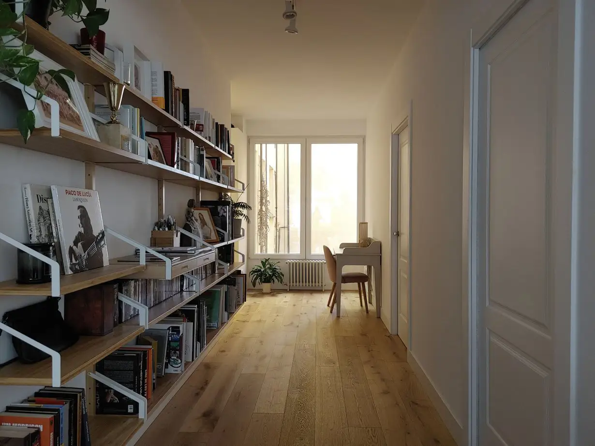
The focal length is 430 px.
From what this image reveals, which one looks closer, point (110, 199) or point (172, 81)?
point (110, 199)

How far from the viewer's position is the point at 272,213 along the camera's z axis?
7.20m

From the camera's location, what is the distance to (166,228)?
279 cm

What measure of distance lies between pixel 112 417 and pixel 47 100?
156cm

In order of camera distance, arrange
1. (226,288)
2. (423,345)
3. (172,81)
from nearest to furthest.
(172,81) < (423,345) < (226,288)

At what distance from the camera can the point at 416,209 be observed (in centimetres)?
346

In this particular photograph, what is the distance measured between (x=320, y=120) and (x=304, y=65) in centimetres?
258

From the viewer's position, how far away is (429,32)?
309 cm

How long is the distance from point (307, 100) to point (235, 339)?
11.3 ft

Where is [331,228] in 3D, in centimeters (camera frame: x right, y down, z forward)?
(57, 9, 722)

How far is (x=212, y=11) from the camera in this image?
3400 mm

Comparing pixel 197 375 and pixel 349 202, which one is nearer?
pixel 197 375

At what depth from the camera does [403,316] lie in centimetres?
416

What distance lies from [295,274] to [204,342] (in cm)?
390

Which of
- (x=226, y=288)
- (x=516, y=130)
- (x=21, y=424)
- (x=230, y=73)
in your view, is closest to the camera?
(x=21, y=424)

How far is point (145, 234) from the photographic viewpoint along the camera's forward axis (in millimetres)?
2701

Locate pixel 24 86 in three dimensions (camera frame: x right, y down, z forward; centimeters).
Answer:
(-81, -40, 126)

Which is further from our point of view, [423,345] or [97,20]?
[423,345]

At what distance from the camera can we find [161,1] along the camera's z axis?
294cm

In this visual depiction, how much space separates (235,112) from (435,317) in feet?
15.8

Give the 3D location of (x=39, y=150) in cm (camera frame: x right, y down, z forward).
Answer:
(-99, -28, 164)

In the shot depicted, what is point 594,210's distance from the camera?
1169 millimetres

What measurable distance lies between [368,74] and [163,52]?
265 cm
